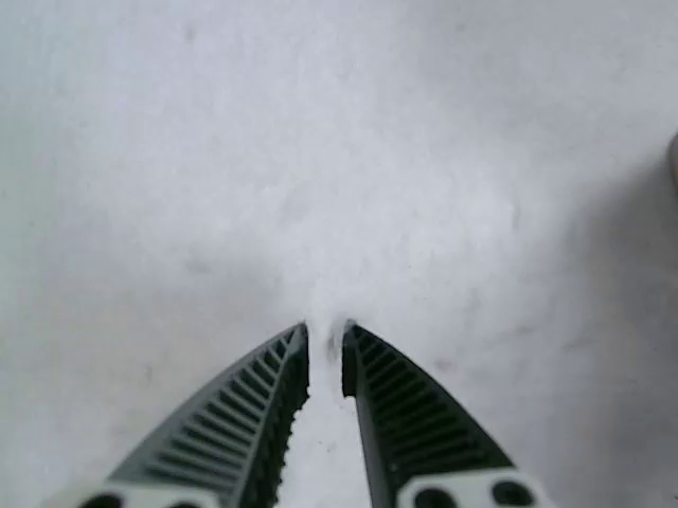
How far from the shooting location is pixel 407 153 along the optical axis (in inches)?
6.68

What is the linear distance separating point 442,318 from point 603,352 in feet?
0.175

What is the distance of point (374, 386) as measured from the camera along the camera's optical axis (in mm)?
107

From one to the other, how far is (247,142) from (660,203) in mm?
145

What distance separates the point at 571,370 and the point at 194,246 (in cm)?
13.3

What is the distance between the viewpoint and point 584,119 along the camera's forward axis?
16.9cm

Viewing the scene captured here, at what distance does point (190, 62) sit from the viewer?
0.176 m

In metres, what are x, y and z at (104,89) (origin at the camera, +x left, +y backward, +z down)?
(0.085, -0.175, -0.060)

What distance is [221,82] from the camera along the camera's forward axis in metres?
0.175

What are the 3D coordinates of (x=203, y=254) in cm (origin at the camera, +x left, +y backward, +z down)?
(4.7, -16.6, 0.0)

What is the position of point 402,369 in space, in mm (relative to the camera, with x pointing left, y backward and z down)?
(-15, -111, 27)

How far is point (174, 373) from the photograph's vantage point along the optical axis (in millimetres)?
161

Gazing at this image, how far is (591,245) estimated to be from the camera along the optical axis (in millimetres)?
163

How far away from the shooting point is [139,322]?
163 millimetres

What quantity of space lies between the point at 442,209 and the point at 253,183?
0.067 metres

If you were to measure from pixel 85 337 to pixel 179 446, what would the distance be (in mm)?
96

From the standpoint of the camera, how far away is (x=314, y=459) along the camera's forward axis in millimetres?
156
